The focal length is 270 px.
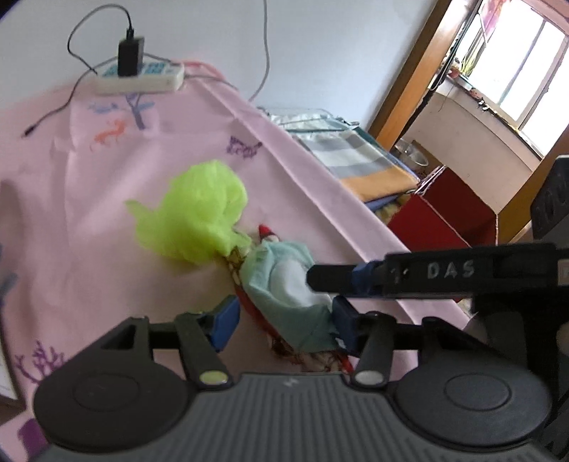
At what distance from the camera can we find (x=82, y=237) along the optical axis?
0.17 meters

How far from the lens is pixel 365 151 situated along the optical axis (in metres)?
0.64

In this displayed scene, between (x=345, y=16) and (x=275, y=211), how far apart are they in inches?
30.24

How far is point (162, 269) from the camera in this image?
0.19 meters

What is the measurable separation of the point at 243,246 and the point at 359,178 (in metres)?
0.42

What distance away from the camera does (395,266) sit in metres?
0.11

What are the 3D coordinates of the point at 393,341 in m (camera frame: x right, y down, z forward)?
(0.036, 0.037, 0.078)

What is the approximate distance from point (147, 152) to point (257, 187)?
0.14 meters

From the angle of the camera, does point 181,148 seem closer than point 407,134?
Yes

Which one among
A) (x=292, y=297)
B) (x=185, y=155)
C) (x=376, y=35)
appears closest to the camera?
(x=292, y=297)

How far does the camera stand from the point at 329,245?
0.850 feet

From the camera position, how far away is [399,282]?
0.11 metres

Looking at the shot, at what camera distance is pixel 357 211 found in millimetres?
311

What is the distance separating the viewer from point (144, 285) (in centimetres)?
17.5

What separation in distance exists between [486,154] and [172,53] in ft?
7.61

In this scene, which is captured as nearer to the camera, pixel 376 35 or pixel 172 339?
pixel 172 339

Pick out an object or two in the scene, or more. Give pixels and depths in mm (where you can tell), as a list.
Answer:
- teal soft pouch [281, 281]: 166 mm
- pink cloth [106, 249]: 180 mm
- power strip [139, 76]: 343 mm
- red box [445, 213]

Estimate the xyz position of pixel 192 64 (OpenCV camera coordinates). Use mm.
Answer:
(-207, -372, 481)
